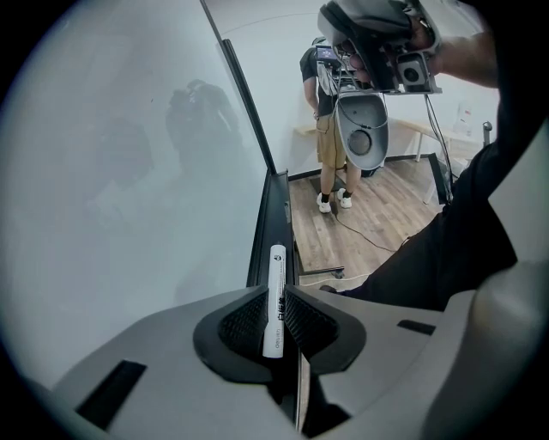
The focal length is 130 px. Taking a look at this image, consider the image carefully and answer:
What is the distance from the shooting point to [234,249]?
0.124 m

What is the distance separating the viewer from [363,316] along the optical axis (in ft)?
0.149

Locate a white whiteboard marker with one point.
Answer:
(276, 296)

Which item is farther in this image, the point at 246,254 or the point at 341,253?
the point at 341,253

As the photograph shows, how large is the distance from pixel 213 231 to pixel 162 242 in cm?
4.5

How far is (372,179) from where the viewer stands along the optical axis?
1.252 metres

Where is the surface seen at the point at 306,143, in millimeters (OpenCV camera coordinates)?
(403, -941, 1415)

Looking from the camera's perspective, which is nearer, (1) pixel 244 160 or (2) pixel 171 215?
(2) pixel 171 215

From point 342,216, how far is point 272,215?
103.0 cm

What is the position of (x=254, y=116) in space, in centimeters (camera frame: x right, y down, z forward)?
(-4.3, -23.3, 24.4)

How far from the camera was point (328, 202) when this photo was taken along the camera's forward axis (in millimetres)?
1113

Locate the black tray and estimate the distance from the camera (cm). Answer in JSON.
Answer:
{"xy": [273, 216], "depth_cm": 19.2}

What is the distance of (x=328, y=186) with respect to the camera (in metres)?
1.005

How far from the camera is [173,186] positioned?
6.8 cm

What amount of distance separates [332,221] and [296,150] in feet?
3.353

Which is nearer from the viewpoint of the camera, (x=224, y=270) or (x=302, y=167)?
(x=224, y=270)

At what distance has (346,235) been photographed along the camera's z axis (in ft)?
2.993

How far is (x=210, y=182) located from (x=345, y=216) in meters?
1.147

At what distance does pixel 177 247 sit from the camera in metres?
0.066
